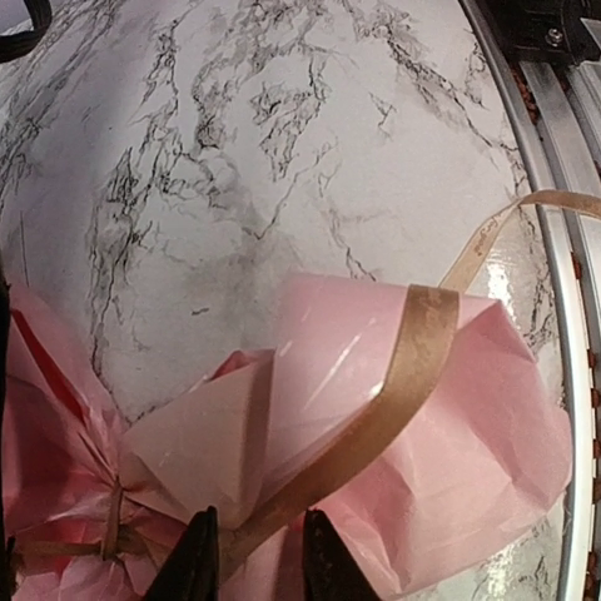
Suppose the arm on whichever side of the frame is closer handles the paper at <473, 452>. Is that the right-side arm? Yes.
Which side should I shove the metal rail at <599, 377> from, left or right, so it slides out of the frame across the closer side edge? Left.
